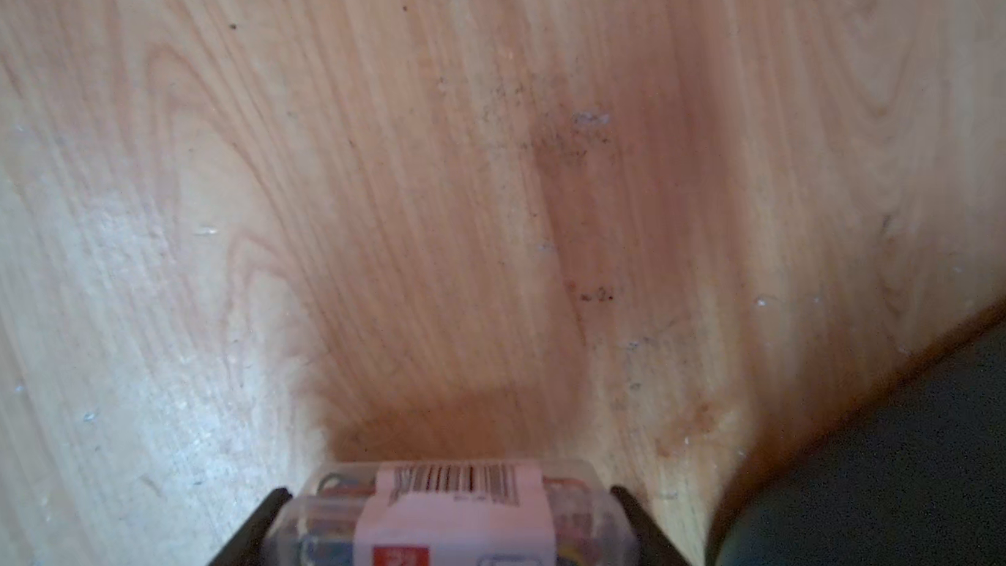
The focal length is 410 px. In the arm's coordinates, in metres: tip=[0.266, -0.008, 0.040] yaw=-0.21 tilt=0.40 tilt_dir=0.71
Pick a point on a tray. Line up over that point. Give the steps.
Tray: pixel (906, 494)
Going straight down, the gripper lands at: (428, 442)
Gap right in the picture ≈ 0.141 m
Gap up in the picture ≈ -0.017 m
Picture right, in the arm's axes = (cos(yaw), sin(yaw)) = (cos(-0.21), sin(-0.21)) = (0.978, -0.208)
Picture up, in the arm's axes = (-sin(yaw), cos(yaw)) = (0.208, 0.978)
Move = gap right × picture right + gap up × picture up = 0.141 × (0.978, -0.208) + (-0.017) × (0.208, 0.978) = (0.134, -0.046) m
Target = tip + move = (0.266, -0.008) + (0.134, -0.046) = (0.400, -0.054) m
Distance to move = √(0.134² + (-0.046)²) = 0.142 m
Lined up to begin with (within 0.02 m)? 0.142 ≥ 0.02, so no
